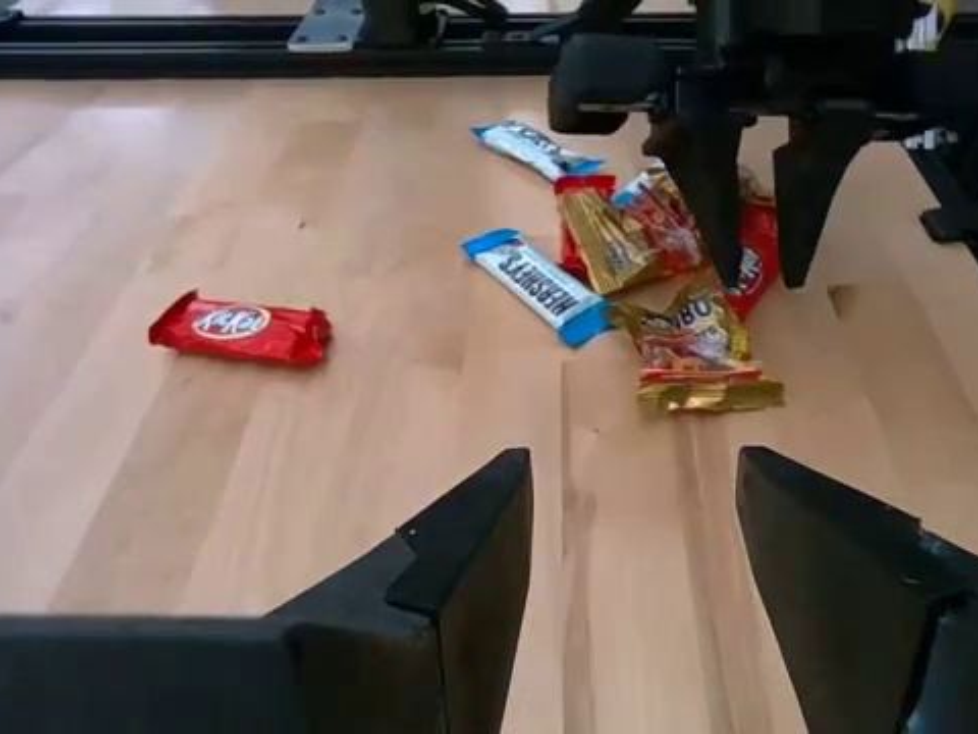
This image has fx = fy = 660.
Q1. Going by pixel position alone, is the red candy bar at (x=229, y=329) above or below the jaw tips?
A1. Above

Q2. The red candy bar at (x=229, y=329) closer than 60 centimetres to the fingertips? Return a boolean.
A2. True

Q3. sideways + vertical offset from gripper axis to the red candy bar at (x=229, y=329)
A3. 17.4 centimetres left; 3.2 centimetres down

